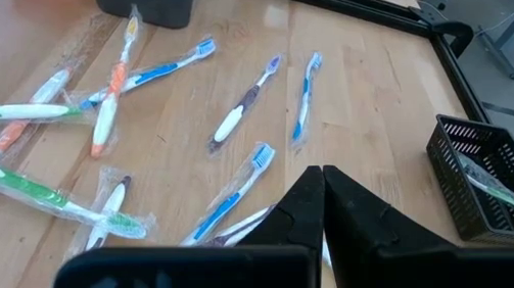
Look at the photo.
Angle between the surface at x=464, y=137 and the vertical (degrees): 13
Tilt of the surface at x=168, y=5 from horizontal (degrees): 86
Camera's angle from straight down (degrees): 40
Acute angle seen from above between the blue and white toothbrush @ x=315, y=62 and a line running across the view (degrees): 74
